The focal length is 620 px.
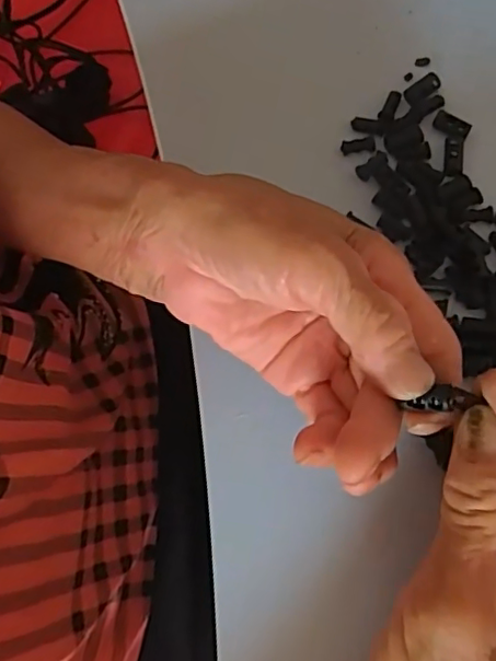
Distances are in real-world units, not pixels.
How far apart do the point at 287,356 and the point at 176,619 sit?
9.22 inches

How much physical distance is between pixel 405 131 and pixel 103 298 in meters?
0.224

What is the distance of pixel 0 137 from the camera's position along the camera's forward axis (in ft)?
0.930

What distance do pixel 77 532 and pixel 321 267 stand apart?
227 millimetres

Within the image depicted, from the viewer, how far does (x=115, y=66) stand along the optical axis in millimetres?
590

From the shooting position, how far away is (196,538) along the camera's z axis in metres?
0.410

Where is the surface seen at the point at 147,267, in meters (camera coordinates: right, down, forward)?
(-0.035, -0.025, 0.238)

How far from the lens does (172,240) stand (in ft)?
0.735

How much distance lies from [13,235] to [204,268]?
102 mm

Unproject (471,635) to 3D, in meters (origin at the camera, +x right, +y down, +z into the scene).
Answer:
(0.060, 0.078, 0.170)

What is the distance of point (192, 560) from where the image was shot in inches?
16.14

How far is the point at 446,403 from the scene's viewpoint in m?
0.198

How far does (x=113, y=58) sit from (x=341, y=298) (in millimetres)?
489

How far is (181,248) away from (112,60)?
444 mm

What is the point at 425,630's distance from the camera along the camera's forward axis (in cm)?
17.6

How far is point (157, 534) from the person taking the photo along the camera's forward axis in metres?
0.413

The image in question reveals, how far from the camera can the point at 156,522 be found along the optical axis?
1.355ft

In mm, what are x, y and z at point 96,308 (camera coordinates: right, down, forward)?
(-89, -18, 405)
